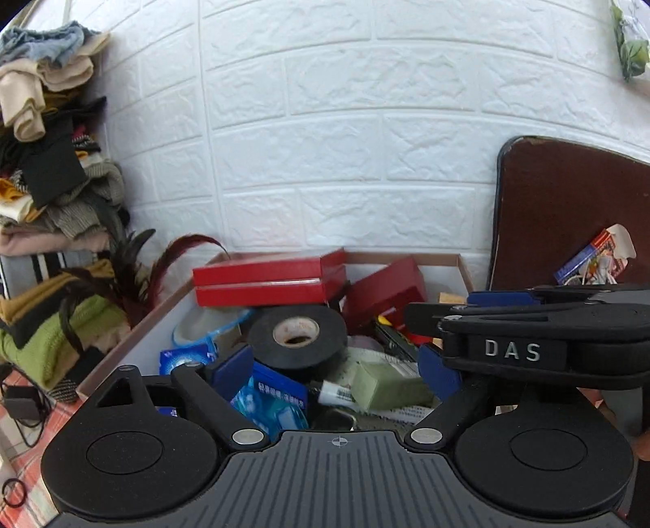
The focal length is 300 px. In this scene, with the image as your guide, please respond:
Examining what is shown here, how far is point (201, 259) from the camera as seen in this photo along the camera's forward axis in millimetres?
377

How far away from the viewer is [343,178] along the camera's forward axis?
308mm

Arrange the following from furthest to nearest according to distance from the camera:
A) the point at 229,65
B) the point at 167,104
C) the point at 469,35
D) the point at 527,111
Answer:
1. the point at 167,104
2. the point at 229,65
3. the point at 527,111
4. the point at 469,35

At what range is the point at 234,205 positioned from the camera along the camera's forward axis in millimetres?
346

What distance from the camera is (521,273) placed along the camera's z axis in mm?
296

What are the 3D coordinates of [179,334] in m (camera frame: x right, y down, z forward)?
(-0.153, 0.058, 0.263)

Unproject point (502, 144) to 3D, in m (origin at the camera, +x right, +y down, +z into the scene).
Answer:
(0.167, -0.132, 0.254)

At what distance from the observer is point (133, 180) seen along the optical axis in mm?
353

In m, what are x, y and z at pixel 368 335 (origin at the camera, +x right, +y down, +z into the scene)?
(0.029, 0.056, 0.279)

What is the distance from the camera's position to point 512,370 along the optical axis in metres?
0.075

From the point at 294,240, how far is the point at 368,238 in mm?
87

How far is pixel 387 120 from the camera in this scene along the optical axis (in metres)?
0.270

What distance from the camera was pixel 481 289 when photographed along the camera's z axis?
1.080 ft

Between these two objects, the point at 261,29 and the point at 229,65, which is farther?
the point at 229,65

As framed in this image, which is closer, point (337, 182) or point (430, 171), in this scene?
point (430, 171)

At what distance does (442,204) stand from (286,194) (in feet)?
0.558

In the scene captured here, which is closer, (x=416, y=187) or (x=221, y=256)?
(x=416, y=187)

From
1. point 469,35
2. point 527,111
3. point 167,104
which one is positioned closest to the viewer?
point 469,35

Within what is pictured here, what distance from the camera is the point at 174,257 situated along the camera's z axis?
0.337m

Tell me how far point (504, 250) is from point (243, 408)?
29.1cm

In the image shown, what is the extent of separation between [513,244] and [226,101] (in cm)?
35.3

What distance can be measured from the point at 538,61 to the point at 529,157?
0.361 feet

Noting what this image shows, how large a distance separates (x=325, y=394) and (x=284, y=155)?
0.244 metres
